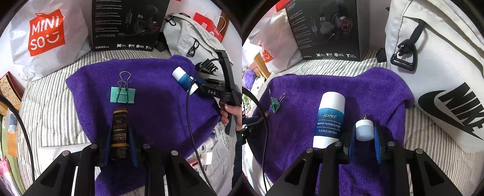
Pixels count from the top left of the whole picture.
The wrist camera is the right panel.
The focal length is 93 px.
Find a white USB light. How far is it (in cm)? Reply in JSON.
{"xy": [364, 130], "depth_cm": 10.5}
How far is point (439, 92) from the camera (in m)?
0.09
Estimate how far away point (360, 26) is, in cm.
14.6
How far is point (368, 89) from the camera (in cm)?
13.0
